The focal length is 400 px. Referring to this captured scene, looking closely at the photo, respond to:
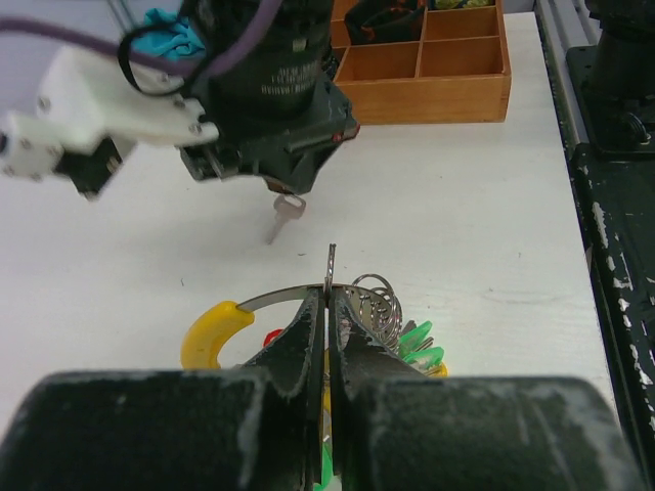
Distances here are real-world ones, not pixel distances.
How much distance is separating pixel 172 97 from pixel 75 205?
318mm

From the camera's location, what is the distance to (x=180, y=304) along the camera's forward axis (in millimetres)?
316

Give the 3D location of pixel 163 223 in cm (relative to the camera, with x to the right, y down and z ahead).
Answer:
(-16.4, -2.0, 38.4)

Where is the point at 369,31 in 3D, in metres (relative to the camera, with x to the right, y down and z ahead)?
(0.041, -0.244, 0.453)

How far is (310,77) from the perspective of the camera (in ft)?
0.637

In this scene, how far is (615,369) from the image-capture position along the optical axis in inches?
9.07

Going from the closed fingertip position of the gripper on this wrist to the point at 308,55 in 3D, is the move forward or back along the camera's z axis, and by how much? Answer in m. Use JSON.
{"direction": "forward", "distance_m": 0.034}

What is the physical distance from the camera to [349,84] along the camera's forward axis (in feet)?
1.324

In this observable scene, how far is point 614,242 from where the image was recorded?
28.3 cm

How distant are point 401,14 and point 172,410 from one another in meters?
0.527

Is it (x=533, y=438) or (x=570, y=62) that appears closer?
(x=533, y=438)

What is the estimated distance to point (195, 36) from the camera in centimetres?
18.1

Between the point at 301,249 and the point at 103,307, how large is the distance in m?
0.170

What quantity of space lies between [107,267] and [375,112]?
0.988 ft

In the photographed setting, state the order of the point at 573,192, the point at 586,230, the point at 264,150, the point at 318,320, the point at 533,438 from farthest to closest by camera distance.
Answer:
1. the point at 573,192
2. the point at 586,230
3. the point at 264,150
4. the point at 318,320
5. the point at 533,438

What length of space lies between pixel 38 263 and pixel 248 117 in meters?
0.307

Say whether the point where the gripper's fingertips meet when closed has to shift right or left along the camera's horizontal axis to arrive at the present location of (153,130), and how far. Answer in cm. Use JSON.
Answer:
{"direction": "left", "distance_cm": 7.9}

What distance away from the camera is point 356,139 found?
1.384 feet

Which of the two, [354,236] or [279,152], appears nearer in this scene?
[279,152]

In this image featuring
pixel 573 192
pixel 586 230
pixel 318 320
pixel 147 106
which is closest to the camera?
pixel 318 320

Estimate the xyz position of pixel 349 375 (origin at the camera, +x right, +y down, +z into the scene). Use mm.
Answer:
(3, 24, 73)

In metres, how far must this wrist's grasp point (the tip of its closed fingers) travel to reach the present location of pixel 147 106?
0.120

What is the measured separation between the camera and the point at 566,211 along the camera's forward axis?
12.31 inches

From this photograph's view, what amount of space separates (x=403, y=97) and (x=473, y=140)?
0.267 feet

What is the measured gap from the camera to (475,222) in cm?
32.0

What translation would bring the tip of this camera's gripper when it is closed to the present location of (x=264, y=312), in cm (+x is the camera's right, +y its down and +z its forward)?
(-4.9, 3.1, 14.8)

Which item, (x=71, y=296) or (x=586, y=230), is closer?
(x=586, y=230)
